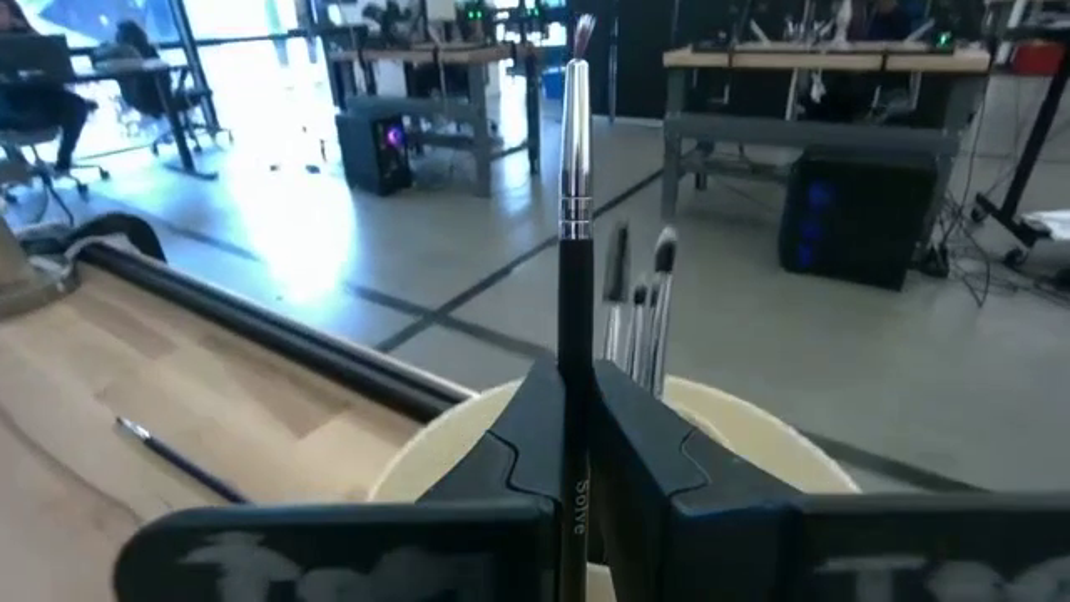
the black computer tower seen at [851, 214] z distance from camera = 2164 mm
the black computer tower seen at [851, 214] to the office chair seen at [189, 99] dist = 4873 mm
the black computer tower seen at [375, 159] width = 424 mm
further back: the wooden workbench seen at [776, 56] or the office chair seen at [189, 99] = the office chair
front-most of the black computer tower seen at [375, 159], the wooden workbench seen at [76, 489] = the wooden workbench
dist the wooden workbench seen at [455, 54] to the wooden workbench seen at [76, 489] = 3015 mm
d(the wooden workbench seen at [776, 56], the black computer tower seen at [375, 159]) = 2302 mm
